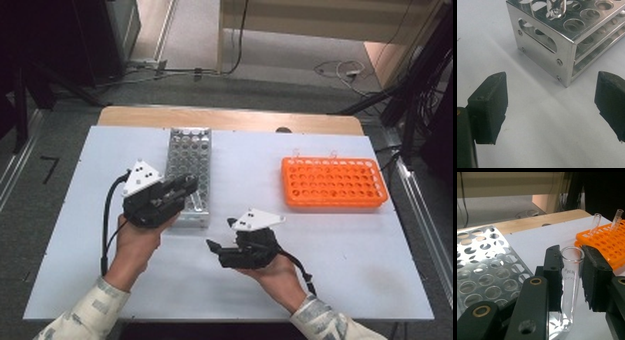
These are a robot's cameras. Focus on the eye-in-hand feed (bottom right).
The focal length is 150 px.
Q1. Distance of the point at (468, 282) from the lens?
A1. Estimated at 207 mm.

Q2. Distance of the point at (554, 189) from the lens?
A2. Estimated at 1703 mm.

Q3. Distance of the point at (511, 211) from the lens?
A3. Estimated at 2039 mm.

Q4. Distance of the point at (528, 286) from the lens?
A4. Estimated at 70 mm.

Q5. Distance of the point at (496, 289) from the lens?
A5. Estimated at 202 mm.

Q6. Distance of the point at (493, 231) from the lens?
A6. Estimated at 302 mm.

